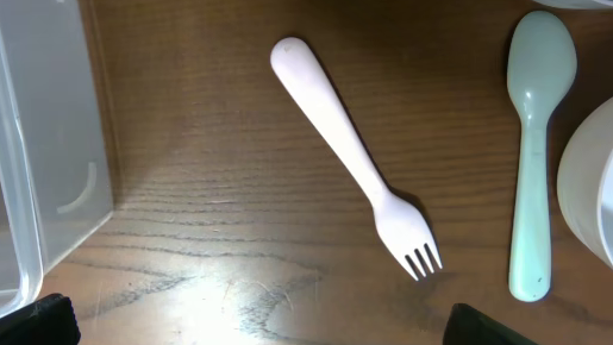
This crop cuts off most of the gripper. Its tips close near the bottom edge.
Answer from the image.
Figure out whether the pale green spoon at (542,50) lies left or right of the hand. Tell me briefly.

Looks like right.

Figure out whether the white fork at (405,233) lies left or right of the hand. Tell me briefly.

Looks like right.

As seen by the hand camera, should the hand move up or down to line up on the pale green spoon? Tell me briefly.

Should be up.

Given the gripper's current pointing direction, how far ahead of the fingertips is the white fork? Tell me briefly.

Something like 11.8 cm.

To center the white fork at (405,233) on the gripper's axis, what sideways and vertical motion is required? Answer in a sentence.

It's 8.5 cm right and 4.2 cm down in the gripper's frame.

